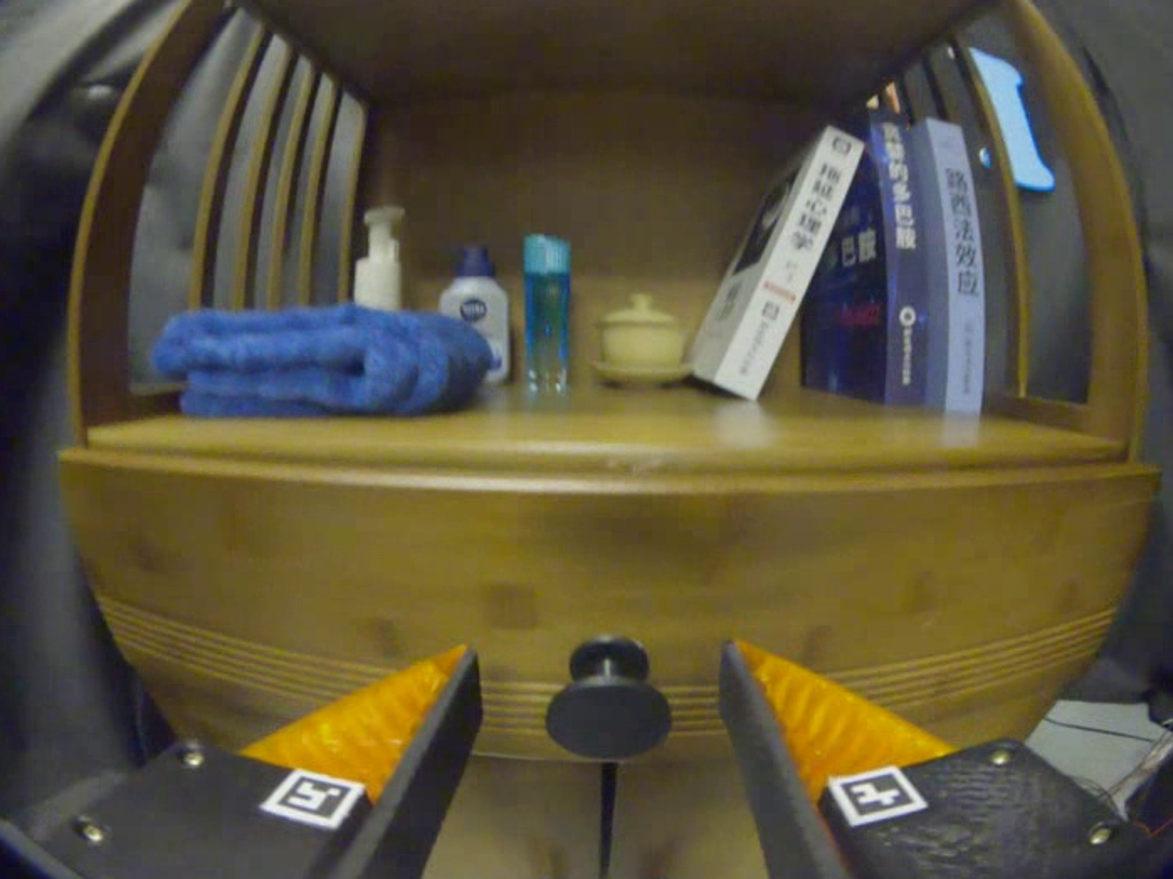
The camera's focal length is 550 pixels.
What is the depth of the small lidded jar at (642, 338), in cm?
43.9
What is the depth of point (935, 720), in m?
0.196
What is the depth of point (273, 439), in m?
0.195
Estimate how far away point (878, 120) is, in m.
0.321
